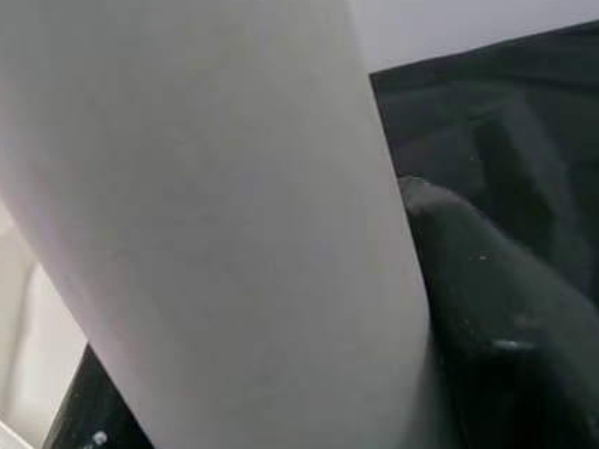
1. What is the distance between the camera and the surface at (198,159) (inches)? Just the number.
2.4
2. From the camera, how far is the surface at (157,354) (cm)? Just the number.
5.6
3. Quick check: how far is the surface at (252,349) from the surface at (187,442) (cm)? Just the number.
1.3
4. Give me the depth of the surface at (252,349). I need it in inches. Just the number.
2.1
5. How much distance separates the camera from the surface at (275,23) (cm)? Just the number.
6.4
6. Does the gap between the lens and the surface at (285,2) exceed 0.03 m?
yes
